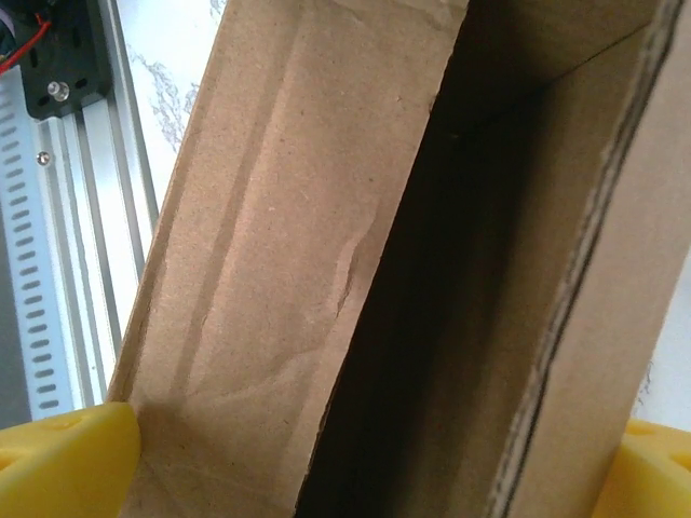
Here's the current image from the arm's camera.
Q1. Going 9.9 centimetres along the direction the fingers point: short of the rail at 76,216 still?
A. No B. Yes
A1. B

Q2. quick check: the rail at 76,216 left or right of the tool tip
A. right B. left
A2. B

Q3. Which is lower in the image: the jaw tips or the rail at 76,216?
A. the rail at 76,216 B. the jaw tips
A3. B

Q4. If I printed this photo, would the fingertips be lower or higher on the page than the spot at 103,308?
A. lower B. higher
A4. A

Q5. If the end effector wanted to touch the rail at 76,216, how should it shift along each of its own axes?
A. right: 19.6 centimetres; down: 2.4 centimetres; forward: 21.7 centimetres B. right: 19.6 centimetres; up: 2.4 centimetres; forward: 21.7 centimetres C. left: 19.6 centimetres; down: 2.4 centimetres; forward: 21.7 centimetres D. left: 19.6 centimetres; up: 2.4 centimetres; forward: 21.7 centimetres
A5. C

